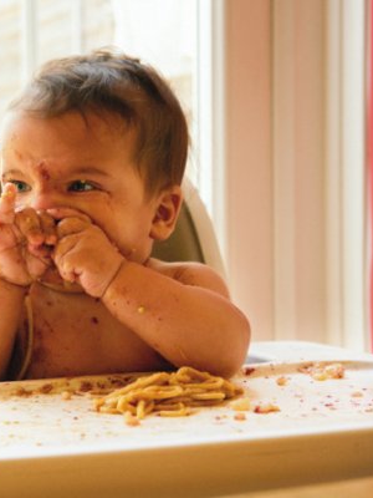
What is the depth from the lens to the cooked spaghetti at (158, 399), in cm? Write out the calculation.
Edges: (93, 408), (233, 382)
True size across the view ≈ 12.2 cm
Apparent size = √((233 − 93)² + (408 − 382)²) = 142 px
Focal length ≈ 910 px
Depth = focal length × true size ÷ apparent size = 910 × 12.2 ÷ 142 = 78.2 cm
